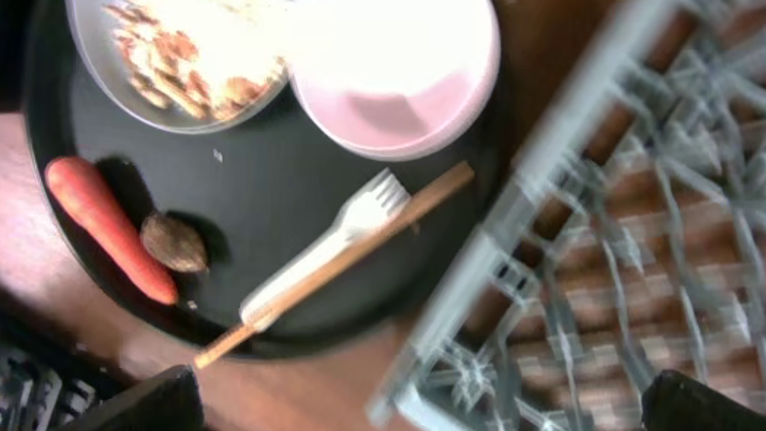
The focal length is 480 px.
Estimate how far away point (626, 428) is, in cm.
30.7
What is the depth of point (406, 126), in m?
0.312
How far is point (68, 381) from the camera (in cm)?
37.5
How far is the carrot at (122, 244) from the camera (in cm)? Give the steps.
True span: about 13.4 cm
Endpoints: (57, 159), (169, 304)
Apparent span = sqrt((169 - 57)^2 + (304 - 159)^2) = 183 px
Depth = focal length * true span / apparent span = 480 * 13.4 / 183 = 35.1 cm
